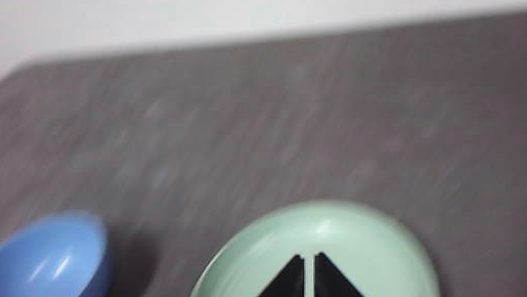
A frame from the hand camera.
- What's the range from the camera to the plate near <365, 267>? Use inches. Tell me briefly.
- Depth: 15.9 inches.
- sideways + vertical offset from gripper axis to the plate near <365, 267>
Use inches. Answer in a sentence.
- It's 2.0 inches to the right and 6.4 inches down in the gripper's frame.
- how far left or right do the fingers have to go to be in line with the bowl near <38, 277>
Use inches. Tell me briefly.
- Probably 10.7 inches to the left.
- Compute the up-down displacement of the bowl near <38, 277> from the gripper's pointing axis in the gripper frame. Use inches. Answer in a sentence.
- You need 8.2 inches down.
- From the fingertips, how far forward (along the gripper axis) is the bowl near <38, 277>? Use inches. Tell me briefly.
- About 11.4 inches, forward only.
